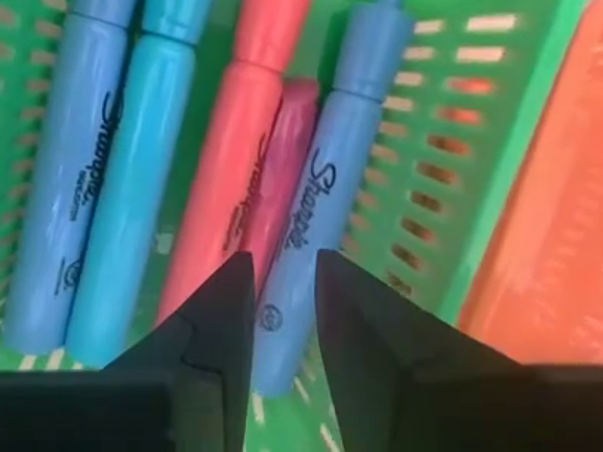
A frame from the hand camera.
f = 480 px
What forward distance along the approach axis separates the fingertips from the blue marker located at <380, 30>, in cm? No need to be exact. 4 centimetres
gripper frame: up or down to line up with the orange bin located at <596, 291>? Down
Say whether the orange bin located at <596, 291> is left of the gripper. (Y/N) N
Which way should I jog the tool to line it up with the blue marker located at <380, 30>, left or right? Right
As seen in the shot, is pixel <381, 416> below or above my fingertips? Below
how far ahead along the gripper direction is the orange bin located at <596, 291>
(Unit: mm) 53 millimetres
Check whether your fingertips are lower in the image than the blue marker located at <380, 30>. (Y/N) Y
